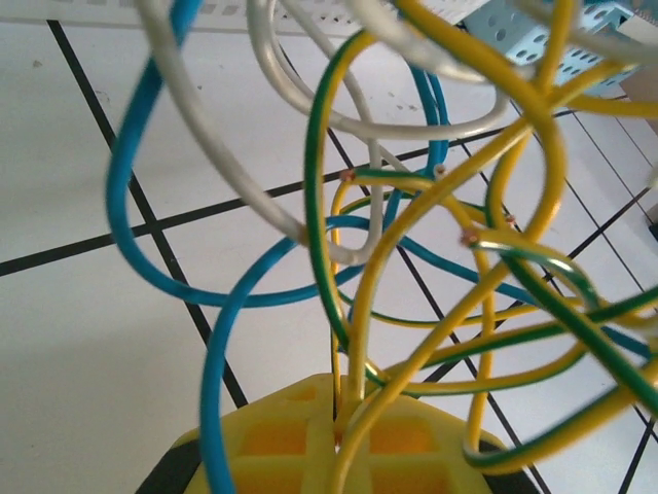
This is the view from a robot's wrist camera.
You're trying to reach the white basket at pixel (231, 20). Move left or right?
It's left for the white basket at pixel (231, 20).
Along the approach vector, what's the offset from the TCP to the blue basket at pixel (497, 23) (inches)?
11.4 in or so.
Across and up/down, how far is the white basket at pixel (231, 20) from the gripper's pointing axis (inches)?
Shift 1.8 in left and 3.3 in up.
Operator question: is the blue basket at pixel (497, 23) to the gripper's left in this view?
no
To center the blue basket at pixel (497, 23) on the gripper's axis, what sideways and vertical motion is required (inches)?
You'd move 5.1 in right and 3.6 in up.
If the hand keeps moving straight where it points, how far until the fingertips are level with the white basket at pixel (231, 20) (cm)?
Roughly 14.4 cm.
